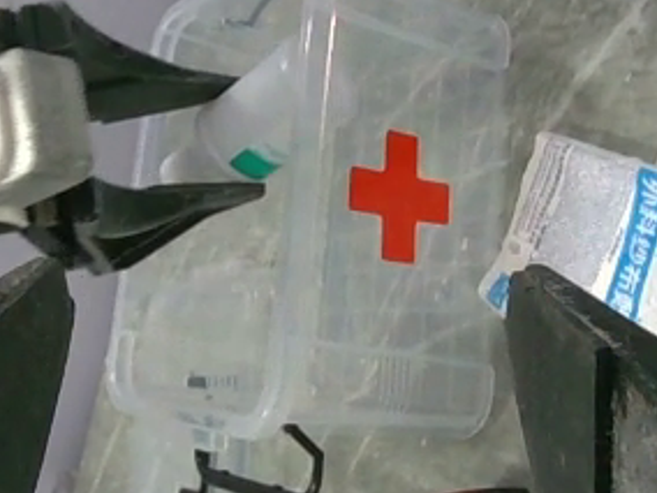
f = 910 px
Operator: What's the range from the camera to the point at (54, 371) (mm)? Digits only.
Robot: 143
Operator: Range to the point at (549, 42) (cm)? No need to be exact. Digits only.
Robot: 42
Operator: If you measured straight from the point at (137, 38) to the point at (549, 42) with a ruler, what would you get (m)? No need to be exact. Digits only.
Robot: 0.45
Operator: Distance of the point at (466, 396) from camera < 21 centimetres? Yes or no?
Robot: no
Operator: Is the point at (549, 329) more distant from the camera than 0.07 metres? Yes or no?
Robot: yes
